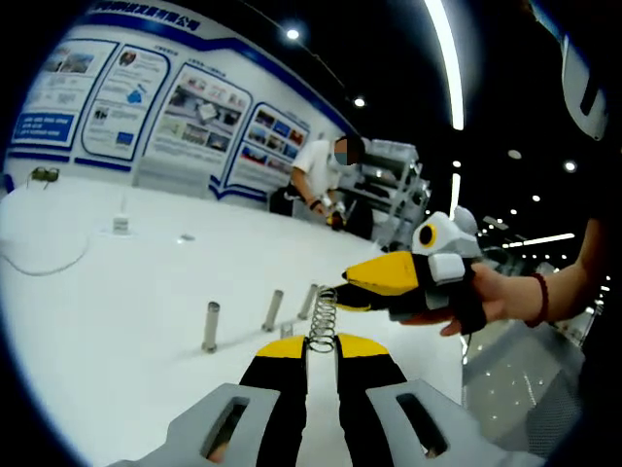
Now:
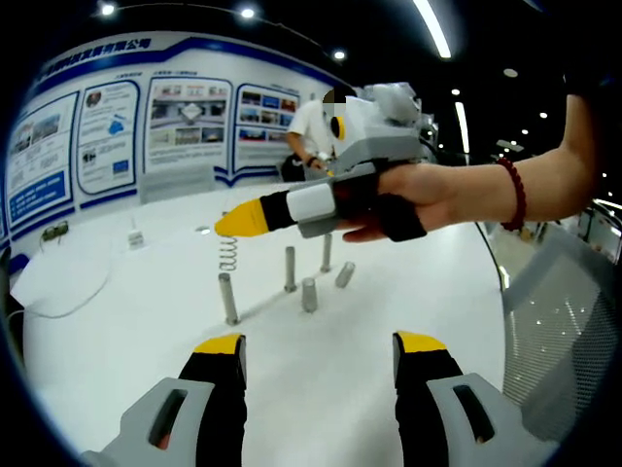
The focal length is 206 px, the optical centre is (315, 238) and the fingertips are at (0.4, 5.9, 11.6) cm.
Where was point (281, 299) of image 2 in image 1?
[257, 336]
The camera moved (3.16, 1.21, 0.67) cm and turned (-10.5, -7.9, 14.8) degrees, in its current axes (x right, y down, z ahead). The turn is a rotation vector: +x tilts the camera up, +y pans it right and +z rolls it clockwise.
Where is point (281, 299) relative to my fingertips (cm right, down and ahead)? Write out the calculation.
In image 1: (257, 336)
Lens distortion: noticeable, but triangulation still works here
With the camera's turn undone = (257, 336) rotated by (10.5, 7.9, -14.8) degrees = (309, 299)
Disparity in x = 309 - 281 = 28 px
Pixels from centre = 309 - 315 = -6 px
Depth = (focal length * move right - pixels from centre * move ahead) / disparity = (206 * 3.16 - (-6) * 0.67) / 28 = (650.96 - (-4.02)) / 28 = 654.98 / 28 = 23.4 cm
Right of the camera ≈ -4.0 cm
Down from the camera ≈ 7.1 cm
From the fingertips = (right, down, depth) - fingertips = (-4.0, 7.1, 23.4) - (0.4, 5.9, 11.6) = (-4.4, 1.2, 11.8) cm
Would the fingertips close on that exact spot? no
